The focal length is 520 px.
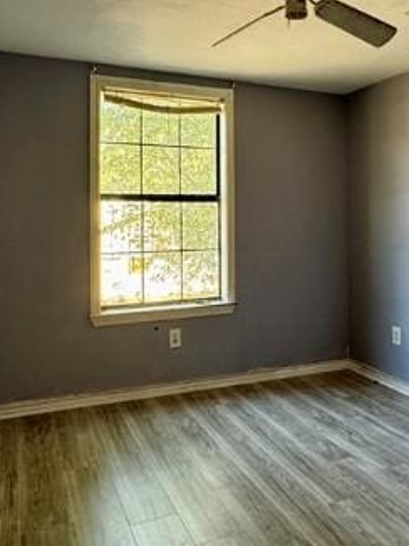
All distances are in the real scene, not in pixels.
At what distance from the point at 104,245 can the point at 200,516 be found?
2002 mm

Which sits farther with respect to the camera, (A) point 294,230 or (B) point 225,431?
(A) point 294,230

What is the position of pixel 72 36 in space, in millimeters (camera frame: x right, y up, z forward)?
(-766, 1420, 2995)

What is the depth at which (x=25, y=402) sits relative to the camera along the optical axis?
3.58 meters

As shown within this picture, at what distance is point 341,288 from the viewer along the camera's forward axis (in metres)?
4.43

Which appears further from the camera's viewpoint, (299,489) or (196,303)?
(196,303)

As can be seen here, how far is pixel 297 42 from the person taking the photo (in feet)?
9.90

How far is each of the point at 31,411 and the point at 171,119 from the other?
2.22 m

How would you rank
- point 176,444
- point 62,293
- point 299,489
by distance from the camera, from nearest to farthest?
point 299,489, point 176,444, point 62,293

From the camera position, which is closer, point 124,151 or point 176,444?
point 176,444

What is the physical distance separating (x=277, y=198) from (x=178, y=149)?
89 centimetres

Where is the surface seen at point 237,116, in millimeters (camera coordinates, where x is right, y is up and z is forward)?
(268, 1254, 3947)

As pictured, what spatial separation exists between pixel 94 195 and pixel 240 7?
5.45 feet

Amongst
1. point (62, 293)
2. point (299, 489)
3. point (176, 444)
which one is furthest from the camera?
point (62, 293)

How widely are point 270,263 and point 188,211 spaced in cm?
79

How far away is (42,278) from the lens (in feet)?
11.7

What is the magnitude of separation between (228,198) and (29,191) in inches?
55.9

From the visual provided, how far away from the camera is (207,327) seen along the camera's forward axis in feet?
13.1

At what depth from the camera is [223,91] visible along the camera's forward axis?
387 cm

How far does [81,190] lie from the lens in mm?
3610

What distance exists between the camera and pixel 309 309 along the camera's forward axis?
171 inches

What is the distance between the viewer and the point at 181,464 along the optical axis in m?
2.80

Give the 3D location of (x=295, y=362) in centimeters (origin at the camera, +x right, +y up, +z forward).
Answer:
(77, -69, 432)
